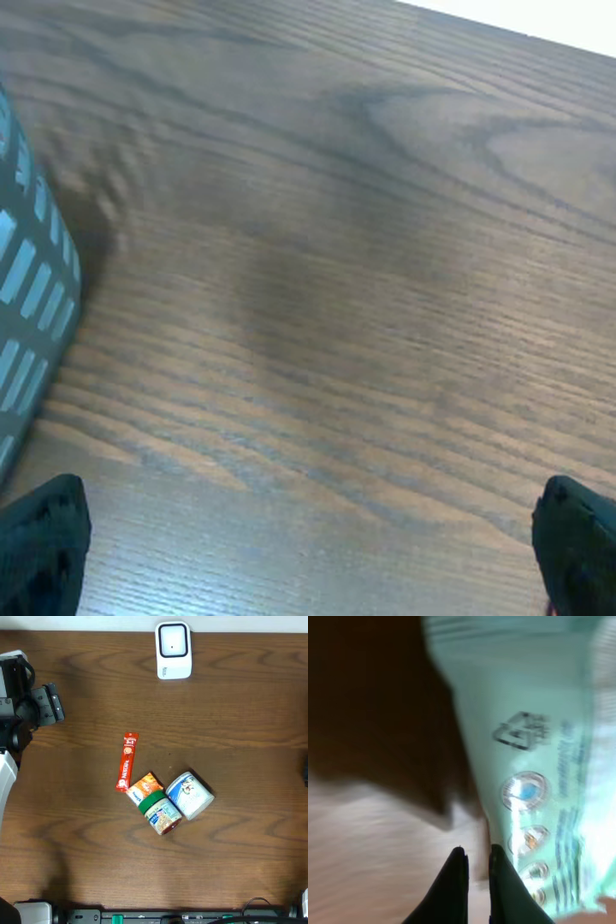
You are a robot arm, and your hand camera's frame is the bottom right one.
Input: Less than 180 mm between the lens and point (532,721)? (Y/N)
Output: Y
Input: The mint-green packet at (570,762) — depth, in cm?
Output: ~9 cm
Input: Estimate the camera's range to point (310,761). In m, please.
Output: ~0.08 m
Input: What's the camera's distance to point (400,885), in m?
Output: ~0.12 m
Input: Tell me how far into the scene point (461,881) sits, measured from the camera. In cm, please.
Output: ~8 cm
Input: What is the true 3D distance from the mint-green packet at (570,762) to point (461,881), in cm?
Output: ~5 cm
